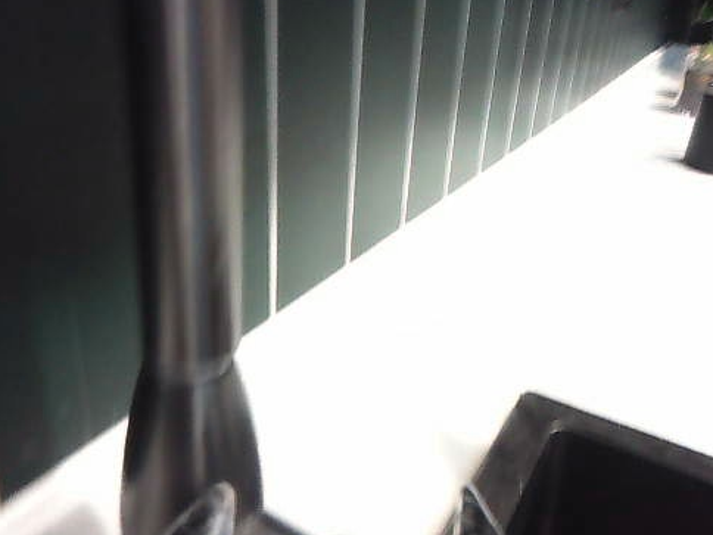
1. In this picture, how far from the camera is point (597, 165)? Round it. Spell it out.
Eighty-four centimetres.
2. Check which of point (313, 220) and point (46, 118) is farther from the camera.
Point (313, 220).
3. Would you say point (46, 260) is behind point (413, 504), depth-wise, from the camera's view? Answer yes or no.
No.
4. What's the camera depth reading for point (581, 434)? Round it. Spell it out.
Thirty-seven centimetres.
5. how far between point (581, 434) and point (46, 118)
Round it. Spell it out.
Thirty-one centimetres.
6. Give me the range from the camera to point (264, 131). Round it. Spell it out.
Thirty-one centimetres.
